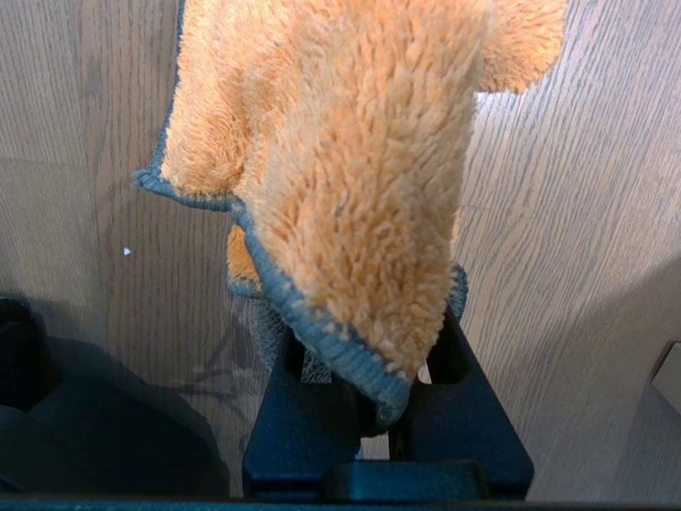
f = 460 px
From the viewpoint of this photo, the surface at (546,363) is 491 mm away.
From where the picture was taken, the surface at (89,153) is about 402 mm away.
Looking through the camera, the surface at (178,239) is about 436 mm away.
